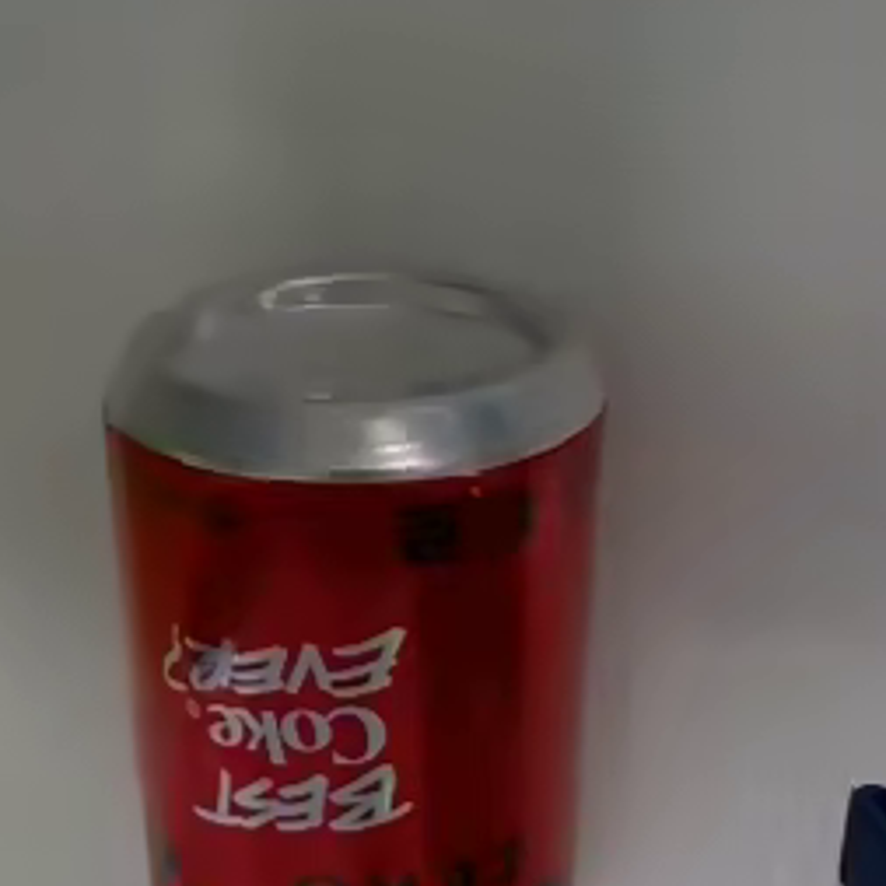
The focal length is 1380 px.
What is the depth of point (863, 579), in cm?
16.6
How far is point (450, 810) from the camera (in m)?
0.140
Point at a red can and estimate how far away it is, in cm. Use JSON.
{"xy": [355, 740], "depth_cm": 13.6}
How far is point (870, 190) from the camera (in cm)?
14.9
